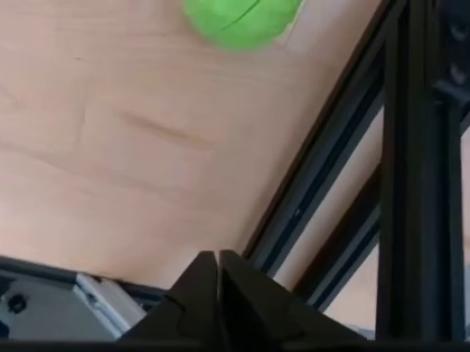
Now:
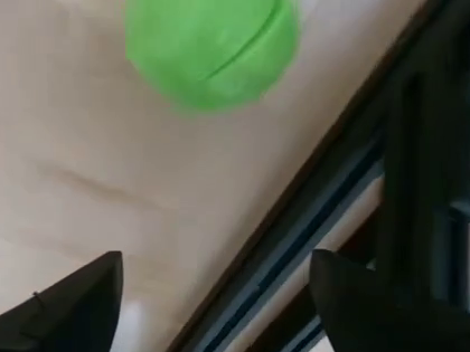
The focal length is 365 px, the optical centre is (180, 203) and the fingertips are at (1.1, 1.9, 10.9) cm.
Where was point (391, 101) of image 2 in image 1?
[387, 36]
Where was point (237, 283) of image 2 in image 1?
[282, 206]
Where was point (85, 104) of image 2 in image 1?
[151, 59]
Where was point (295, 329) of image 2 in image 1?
[346, 242]
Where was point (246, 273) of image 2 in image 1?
[289, 196]
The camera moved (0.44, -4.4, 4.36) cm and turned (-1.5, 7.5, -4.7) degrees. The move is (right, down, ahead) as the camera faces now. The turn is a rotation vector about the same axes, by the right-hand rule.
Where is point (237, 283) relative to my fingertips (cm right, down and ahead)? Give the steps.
Match in image 1: (282, 206)
Lens distortion: small
With the camera's turn undone = (282, 206) rotated by (1.5, -7.5, 4.7) degrees = (232, 203)
Shift in y = 203 - 283 = -80 px
Pixels from centre = 203 - 203 = 0 px
Depth = (focal length · move down - pixels from centre · move ahead) / shift = (365 · (-4.4) - 0 · 4.36) / (-80) = (-1606 - 0) / (-80) = -1606 / (-80) = 20.1 cm
Right of the camera = (x - centre x) · depth / focal length = (237 - 180) · 20.1 / 365 = 3.1 cm
Down from the camera = (y - centre y) · depth / focal length = (283 - 203) · 20.1 / 365 = 4.4 cm
From the fingertips = (right, down, depth) - fingertips = (3.1, 4.4, 20.1) - (1.1, 1.9, 10.9) = (2.0, 2.5, 9.2) cm
Between the fingers? no
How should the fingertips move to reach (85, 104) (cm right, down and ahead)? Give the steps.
Match in image 1: (151, 59)
Lens distortion: small
With the camera's turn undone = (151, 59) rotated by (1.5, -7.5, 4.7) degrees = (114, 41)
Shift in y = 41 - 104 = -63 px
Pixels from centre = 41 - 203 = -162 px
Depth = (focal length · move down - pixels from centre · move ahead) / shift = (365 · (-4.4) - (-162) · 4.36) / (-63) = (-1606 - (-706.32)) / (-63) = -899.68 / (-63) = 14.3 cm
Right of the camera = (x - centre x) · depth / focal length = (85 - 180) · 14.3 / 365 = -3.7 cm
Down from the camera = (y - centre y) · depth / focal length = (104 - 203) · 14.3 / 365 = -3.9 cm
From the fingertips = (right, down, depth) - fingertips = (-3.7, -3.9, 14.3) - (1.1, 1.9, 10.9) = (-4.8, -5.8, 3.4) cm
Between the fingers? no
